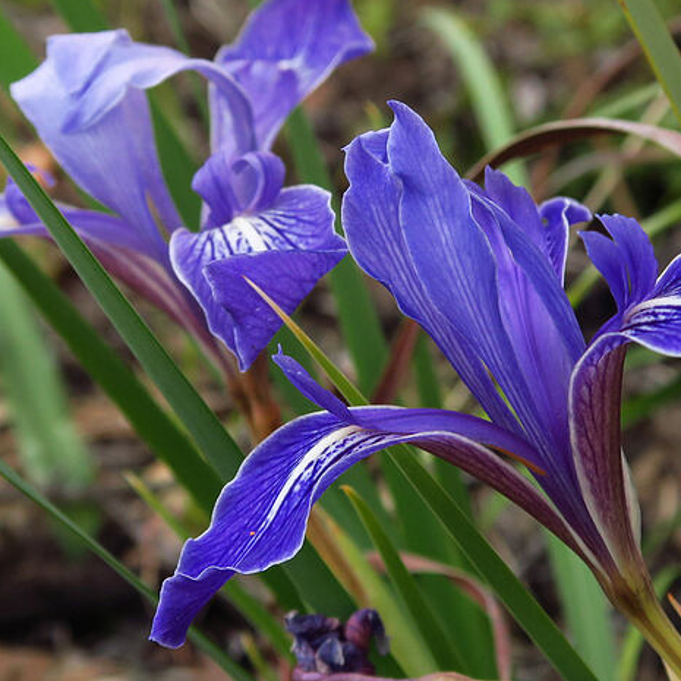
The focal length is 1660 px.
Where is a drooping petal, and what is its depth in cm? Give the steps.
Location: (300, 482)
Edge pixels: (163, 588), (485, 421)
Size in the image = sqrt((485 - 163)^2 + (588 - 421)^2) = 363 px
Real size: about 3.6 cm
Depth = focal length * real size / size in the image = 1660 * 3.6 / 363 = 16.5 cm
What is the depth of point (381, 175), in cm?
16.7
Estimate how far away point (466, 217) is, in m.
0.166
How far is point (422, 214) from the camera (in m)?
0.165
